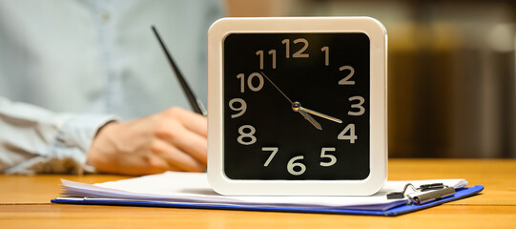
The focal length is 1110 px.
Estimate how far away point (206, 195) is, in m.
0.926
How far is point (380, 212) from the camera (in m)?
0.908
